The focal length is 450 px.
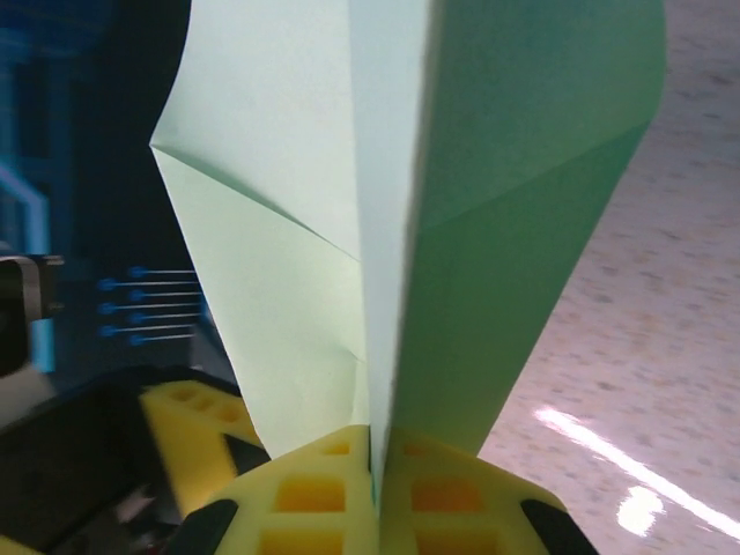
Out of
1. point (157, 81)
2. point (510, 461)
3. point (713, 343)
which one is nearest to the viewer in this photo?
point (713, 343)

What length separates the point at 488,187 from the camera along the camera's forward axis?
7.3cm

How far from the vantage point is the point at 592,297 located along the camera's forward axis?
19.4 centimetres

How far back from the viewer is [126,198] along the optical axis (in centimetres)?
64.1

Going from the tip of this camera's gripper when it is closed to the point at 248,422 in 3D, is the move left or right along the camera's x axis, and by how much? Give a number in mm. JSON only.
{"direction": "left", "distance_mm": 46}

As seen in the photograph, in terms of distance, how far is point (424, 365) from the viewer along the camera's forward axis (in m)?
0.085

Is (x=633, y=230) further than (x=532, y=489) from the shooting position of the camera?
Yes

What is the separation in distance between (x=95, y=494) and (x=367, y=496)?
15.8cm

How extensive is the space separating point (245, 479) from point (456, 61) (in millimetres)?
70

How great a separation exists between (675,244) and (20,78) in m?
0.698

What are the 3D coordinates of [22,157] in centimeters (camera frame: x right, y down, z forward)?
(-44.1, -15.7, 56.6)

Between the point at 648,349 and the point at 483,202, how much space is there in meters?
0.142

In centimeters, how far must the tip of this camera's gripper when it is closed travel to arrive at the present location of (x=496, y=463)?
17.1

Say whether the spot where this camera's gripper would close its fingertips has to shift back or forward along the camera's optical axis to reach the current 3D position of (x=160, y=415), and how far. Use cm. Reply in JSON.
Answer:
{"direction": "forward", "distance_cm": 7.4}

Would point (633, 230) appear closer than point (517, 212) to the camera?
No

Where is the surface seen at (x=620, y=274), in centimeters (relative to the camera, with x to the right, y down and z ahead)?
(10.2, -0.3, 18.4)

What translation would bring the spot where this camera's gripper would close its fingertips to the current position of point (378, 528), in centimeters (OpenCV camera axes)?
(-0.1, -0.4, -3.7)

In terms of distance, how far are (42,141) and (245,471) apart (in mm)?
613

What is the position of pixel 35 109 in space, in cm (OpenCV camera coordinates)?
(-42.0, -21.6, 55.9)

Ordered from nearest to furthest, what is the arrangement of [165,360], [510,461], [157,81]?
1. [510,461]
2. [157,81]
3. [165,360]

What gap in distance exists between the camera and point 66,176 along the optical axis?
1.956ft

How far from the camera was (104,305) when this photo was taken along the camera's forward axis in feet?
2.187

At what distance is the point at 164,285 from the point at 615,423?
671 millimetres

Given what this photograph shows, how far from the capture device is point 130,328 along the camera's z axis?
2.278ft

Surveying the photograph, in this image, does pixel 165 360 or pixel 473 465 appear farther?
pixel 165 360

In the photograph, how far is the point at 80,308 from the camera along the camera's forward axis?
0.651 meters

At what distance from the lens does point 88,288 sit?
25.54 inches
